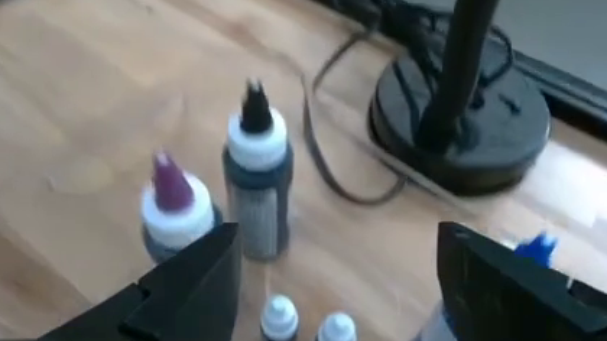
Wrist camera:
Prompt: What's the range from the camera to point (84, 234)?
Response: 28.5 centimetres

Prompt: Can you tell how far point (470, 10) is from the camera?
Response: 24.1 centimetres

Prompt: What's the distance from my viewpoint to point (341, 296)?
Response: 27.2 centimetres

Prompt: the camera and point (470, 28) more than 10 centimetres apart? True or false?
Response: true

